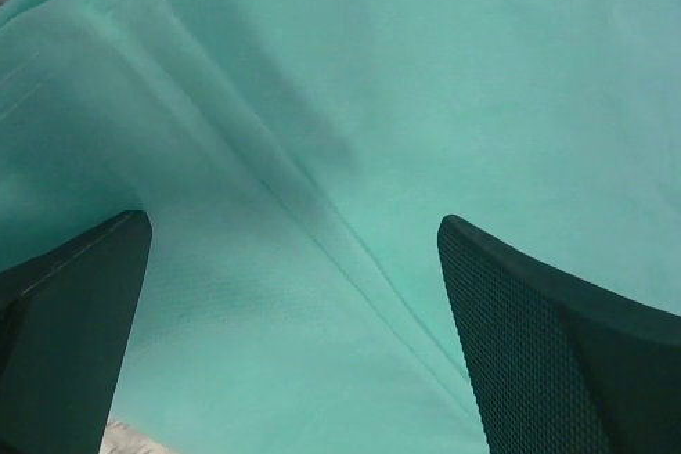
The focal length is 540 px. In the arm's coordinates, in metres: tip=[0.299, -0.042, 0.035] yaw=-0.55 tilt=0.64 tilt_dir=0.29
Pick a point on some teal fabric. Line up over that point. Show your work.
Teal fabric: at (389, 28)
Where the gripper would land: (264, 201)
Error right in the image ≈ 0.041 m
Error up in the image ≈ 0.048 m
Image right, in the arm's axes = (cos(yaw), sin(yaw)) = (cos(-0.55), sin(-0.55)) = (0.853, -0.523)
Image up, in the arm's axes = (-sin(yaw), cos(yaw)) = (0.523, 0.853)
Move = error right · image right + error up · image up = 0.041 · (0.853, -0.523) + 0.048 · (0.523, 0.853) = (0.060, 0.020) m
New position = tip + move = (0.299, -0.042) + (0.060, 0.020) = (0.359, -0.022) m
Distance to move = √(0.060² + 0.020²) = 0.063 m
Lined up to begin with (within 0.02 m)? 0.063 ≥ 0.02, so no
